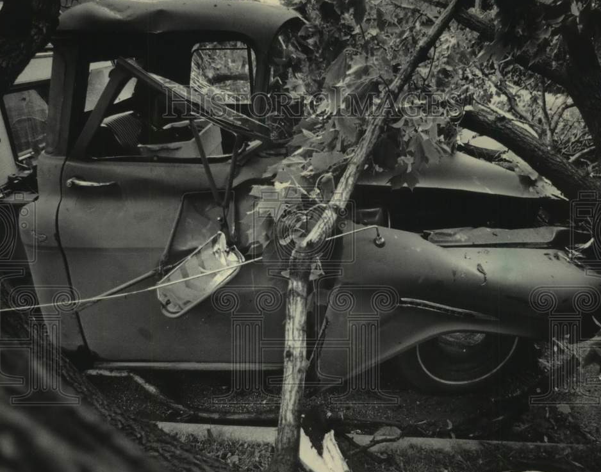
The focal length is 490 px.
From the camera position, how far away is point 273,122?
9.24 feet

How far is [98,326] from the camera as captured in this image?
288 centimetres

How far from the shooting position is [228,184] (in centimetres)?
245

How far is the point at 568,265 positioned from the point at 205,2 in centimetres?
236

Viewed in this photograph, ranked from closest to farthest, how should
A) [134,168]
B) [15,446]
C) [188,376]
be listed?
[15,446]
[134,168]
[188,376]

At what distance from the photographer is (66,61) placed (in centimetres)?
262

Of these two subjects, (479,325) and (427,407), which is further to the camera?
(427,407)

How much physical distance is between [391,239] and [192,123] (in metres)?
1.14

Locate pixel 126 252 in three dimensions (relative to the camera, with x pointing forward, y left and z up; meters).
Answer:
(2.72, 0.96, -0.09)

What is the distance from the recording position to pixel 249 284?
2640mm

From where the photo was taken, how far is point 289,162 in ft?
8.27

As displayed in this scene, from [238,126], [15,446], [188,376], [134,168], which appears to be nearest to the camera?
[15,446]

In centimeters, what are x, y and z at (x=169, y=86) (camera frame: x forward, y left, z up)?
(231, 61, 70)

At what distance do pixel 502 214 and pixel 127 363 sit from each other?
246cm

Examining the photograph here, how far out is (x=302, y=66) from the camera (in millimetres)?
2900

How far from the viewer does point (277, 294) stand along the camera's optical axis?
266 cm

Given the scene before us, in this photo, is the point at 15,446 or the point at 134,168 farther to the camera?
the point at 134,168

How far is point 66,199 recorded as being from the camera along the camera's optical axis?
9.04 ft

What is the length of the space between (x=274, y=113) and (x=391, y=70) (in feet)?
2.24

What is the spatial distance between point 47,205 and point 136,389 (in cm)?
137

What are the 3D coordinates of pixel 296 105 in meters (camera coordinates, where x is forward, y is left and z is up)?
(2.92, 0.02, 0.77)

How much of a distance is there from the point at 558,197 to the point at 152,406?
9.45 feet

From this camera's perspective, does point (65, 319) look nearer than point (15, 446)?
No
